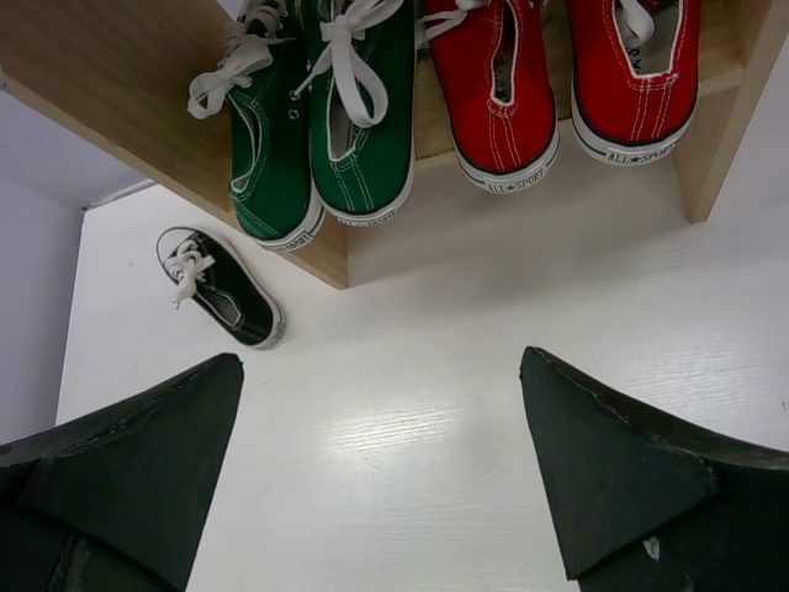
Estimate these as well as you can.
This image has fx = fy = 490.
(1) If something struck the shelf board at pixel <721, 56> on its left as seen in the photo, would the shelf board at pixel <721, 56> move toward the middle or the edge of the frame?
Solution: The edge
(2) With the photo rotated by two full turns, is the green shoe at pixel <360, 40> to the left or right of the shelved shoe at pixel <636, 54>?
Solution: Left
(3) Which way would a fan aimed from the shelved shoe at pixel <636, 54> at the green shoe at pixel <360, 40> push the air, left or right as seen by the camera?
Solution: Left
